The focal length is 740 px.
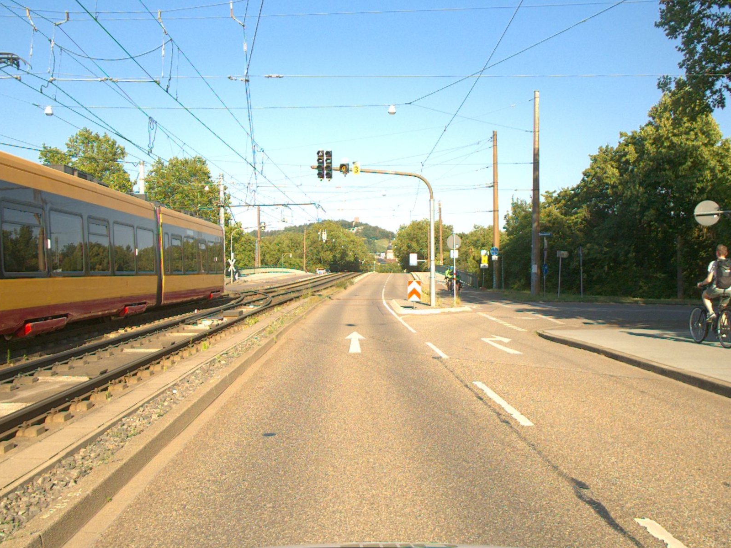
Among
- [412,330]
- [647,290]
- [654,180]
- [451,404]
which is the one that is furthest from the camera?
[647,290]

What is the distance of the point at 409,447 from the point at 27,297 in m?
9.39

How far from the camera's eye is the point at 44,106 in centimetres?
3127

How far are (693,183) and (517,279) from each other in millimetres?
16875

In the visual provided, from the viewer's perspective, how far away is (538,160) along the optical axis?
43.5m

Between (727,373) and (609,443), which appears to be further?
(727,373)

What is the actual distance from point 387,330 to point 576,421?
1195 centimetres

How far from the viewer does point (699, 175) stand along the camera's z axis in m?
39.6

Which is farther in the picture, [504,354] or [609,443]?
[504,354]

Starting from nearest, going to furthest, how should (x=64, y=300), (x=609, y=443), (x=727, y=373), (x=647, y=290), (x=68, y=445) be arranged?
(x=68, y=445)
(x=609, y=443)
(x=727, y=373)
(x=64, y=300)
(x=647, y=290)

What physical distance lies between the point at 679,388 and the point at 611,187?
36351mm

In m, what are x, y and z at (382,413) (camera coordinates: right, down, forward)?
(0.19, 1.44, 8.01)

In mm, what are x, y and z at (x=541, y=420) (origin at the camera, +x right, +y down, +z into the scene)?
(1849, 1469, 7760)

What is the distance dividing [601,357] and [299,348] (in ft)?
19.0

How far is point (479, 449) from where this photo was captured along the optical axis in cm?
647

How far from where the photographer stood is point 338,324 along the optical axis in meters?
21.8

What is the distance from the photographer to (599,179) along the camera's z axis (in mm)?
48210

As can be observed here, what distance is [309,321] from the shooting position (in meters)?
22.7

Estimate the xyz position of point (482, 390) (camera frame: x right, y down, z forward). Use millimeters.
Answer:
(1520, 1449, 9619)

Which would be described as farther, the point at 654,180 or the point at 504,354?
the point at 654,180

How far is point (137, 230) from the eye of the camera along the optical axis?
67.5ft

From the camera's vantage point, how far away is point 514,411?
27.1ft

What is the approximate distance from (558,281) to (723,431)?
45003 millimetres
